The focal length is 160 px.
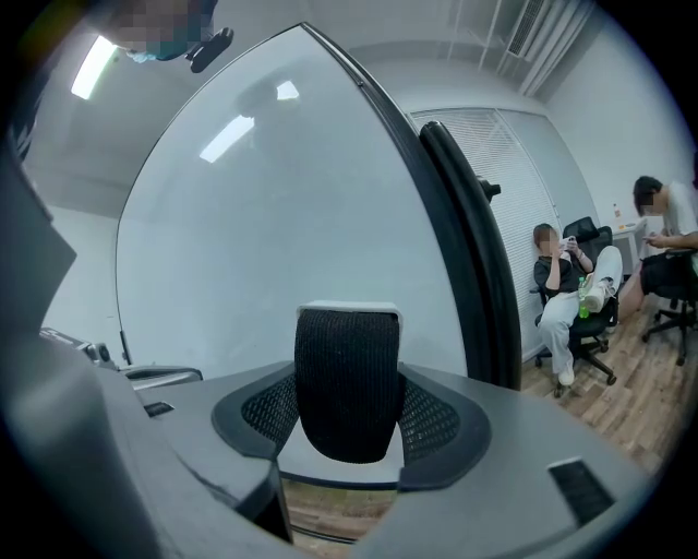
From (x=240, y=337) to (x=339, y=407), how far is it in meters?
0.11

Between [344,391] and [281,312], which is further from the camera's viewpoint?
[281,312]

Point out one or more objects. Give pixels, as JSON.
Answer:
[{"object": "eraser", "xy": [347, 376]}]

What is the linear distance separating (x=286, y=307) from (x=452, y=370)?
0.13m

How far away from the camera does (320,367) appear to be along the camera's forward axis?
0.08 meters

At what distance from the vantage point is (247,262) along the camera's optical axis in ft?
0.43

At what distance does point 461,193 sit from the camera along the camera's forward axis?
0.09m

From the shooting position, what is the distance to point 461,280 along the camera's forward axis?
94 millimetres

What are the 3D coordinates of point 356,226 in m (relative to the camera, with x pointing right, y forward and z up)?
(0.004, 0.113, 0.036)

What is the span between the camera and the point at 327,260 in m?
0.12

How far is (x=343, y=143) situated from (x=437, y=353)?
177mm

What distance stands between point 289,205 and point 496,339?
18.1cm

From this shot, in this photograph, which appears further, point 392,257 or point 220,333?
point 220,333

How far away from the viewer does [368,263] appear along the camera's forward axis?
0.11 metres

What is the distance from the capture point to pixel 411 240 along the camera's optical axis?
0.343ft

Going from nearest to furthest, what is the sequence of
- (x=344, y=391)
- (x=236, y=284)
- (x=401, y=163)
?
(x=344, y=391) → (x=401, y=163) → (x=236, y=284)

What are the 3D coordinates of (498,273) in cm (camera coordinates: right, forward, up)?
(9.1, 8.1, 0.3)

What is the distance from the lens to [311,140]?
0.12 meters
